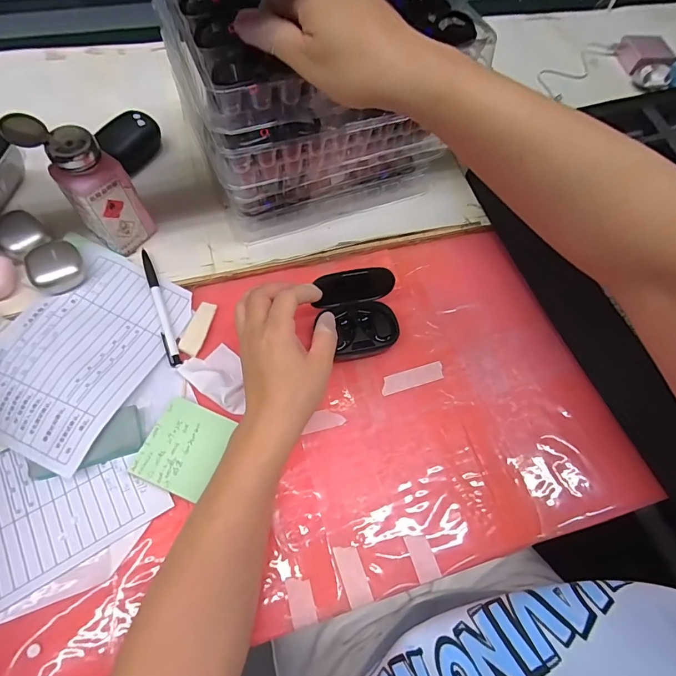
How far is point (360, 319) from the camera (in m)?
0.38
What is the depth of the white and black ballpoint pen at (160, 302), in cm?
42.6
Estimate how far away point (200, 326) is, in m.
0.42
